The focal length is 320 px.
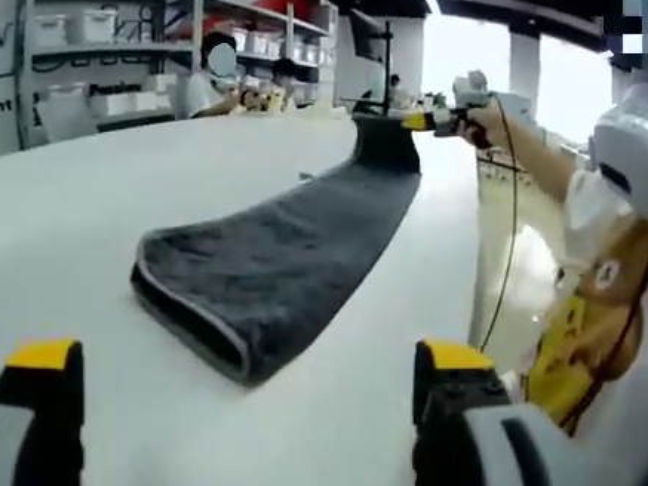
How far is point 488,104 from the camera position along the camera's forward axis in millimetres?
481

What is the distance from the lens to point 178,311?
0.650ft

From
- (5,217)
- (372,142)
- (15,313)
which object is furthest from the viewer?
(372,142)

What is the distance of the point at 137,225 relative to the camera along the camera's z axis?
33.4 centimetres

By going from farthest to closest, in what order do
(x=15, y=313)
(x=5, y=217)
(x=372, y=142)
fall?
(x=372, y=142), (x=5, y=217), (x=15, y=313)

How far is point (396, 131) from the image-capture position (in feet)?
1.888

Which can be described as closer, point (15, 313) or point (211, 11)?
point (15, 313)

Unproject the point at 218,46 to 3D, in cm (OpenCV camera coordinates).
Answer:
(-61.6, -122.3, 158.3)

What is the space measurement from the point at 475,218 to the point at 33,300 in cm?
59.1

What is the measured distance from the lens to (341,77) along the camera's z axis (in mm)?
5340

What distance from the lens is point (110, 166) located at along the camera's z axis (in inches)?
20.93

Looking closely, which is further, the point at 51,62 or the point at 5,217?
the point at 51,62

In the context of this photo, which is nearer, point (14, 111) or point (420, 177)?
point (420, 177)

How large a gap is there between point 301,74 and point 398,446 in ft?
16.869

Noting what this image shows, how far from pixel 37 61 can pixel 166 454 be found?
9.216ft

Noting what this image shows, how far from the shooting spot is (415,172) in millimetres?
628

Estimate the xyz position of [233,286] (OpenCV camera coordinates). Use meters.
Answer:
(-0.068, 0.035, 0.232)

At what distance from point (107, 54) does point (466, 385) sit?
10.212 feet

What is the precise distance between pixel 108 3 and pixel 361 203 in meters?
3.020

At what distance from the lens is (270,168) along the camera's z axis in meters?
0.608

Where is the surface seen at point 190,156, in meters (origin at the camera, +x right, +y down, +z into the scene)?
(-0.300, -0.195, 0.640)

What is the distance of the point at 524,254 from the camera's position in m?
2.335

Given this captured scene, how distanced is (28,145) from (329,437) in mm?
2677
